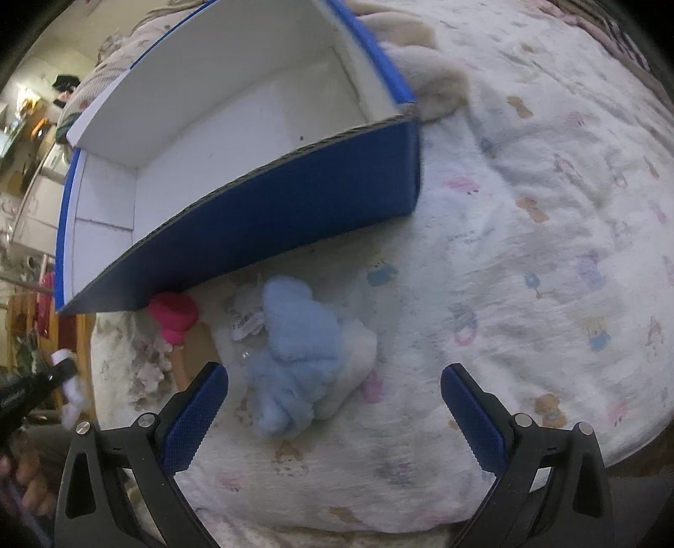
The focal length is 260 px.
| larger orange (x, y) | No larger orange in this image. |
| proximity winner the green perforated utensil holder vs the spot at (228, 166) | Not in this picture. |
| Distance (the spot at (423, 345), the spot at (253, 400)) | 12.8 centimeters. |
| light blue plush in view | Yes. |
